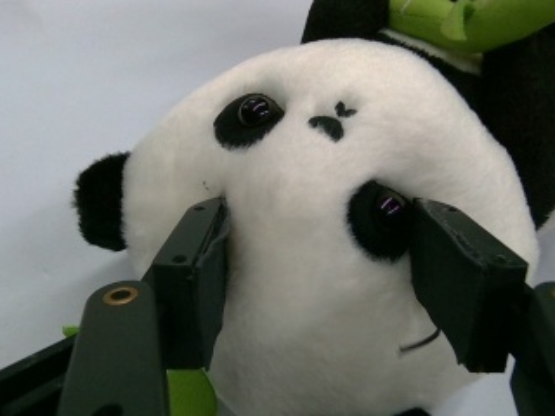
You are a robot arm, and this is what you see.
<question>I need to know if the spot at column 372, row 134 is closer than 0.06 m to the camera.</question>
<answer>nope</answer>
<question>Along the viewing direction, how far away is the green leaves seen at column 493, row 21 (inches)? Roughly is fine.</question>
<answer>It's about 5 in away.</answer>
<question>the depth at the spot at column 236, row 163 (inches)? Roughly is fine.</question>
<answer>About 4 in.</answer>
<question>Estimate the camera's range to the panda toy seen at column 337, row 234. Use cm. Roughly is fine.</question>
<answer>Roughly 10 cm from the viewpoint.</answer>
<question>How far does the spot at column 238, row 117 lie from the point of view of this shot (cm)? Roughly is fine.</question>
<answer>I'd say 10 cm.</answer>
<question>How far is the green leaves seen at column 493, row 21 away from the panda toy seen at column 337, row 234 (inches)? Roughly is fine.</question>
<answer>Close to 4 in.</answer>
